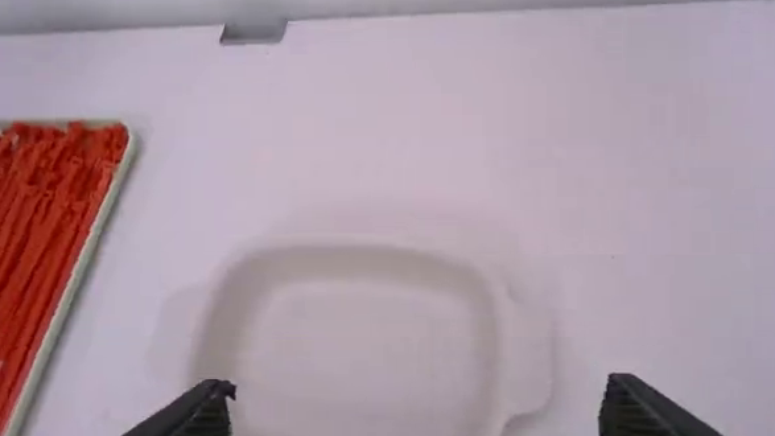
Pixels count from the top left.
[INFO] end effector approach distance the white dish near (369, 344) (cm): 19.6
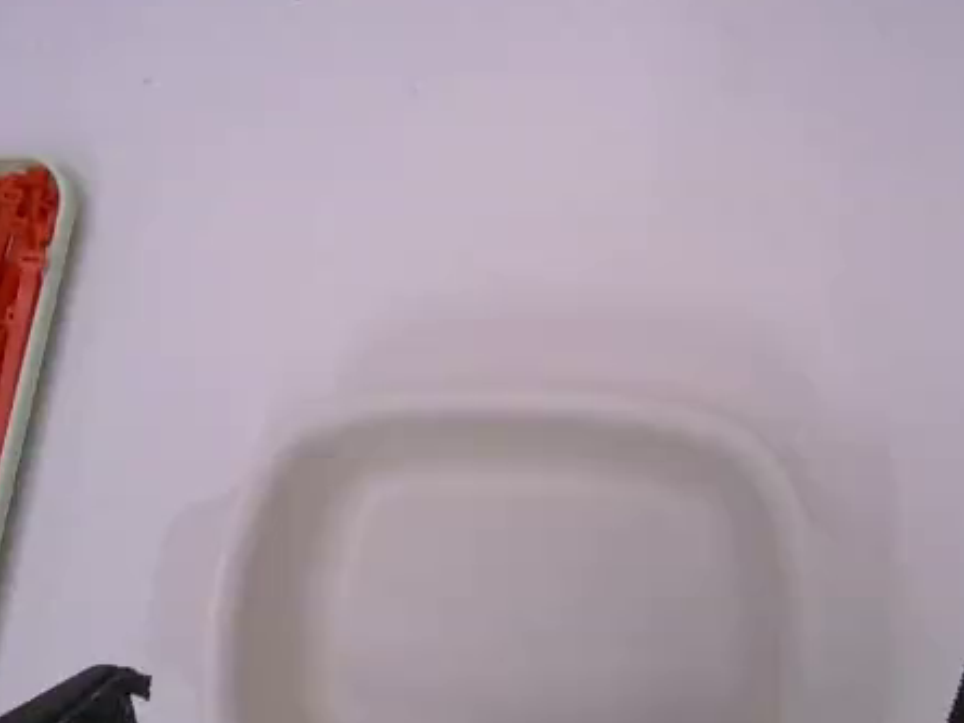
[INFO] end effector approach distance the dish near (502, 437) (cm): 19.8
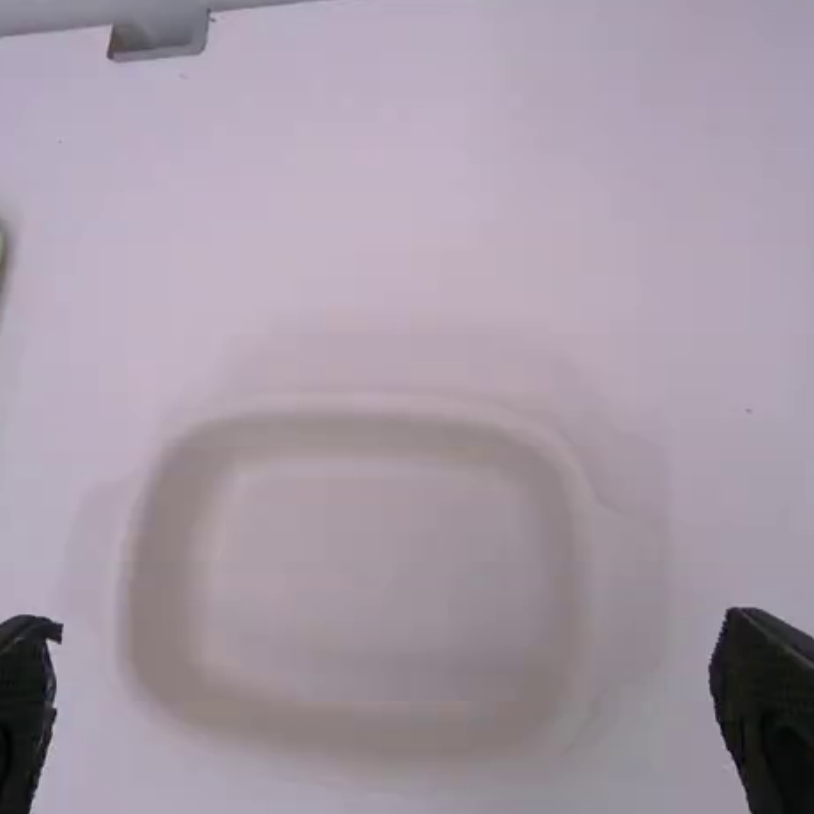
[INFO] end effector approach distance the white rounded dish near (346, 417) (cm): 19.2
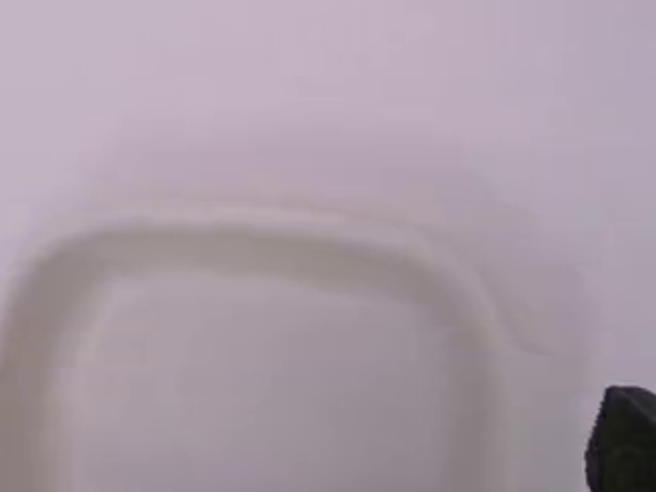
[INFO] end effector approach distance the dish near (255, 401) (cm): 16.3
